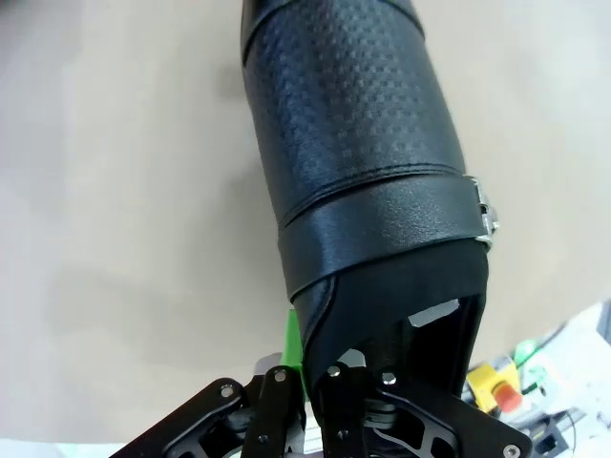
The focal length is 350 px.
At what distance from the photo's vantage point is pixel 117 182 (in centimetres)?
19.8

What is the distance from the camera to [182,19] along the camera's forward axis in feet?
0.553

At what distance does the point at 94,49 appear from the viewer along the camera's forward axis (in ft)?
0.540

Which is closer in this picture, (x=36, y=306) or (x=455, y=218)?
(x=455, y=218)

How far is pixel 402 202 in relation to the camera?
0.093 metres

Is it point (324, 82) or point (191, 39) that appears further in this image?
point (191, 39)

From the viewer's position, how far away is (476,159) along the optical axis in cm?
22.8

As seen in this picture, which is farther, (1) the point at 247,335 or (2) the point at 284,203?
(1) the point at 247,335

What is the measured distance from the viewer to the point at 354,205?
0.314ft

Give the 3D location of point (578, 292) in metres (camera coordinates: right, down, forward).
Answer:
(0.305, 0.065, 0.301)

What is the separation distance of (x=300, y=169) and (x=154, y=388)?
251mm

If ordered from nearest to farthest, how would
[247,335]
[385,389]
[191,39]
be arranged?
[385,389]
[191,39]
[247,335]

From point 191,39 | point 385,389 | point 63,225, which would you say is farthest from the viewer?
point 63,225

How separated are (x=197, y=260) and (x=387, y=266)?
16.3 cm

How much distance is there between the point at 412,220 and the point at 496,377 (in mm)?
483

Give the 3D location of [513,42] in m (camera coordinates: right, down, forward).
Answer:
(0.155, -0.144, 0.199)

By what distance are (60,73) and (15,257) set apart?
0.468ft

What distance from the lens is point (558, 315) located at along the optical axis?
0.306m

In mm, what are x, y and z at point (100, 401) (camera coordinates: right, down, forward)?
(-191, 154, 255)

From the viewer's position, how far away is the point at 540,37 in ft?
0.651

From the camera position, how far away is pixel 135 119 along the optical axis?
0.186 meters

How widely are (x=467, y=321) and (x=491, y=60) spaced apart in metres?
0.200

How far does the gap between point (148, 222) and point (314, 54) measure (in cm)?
16.0
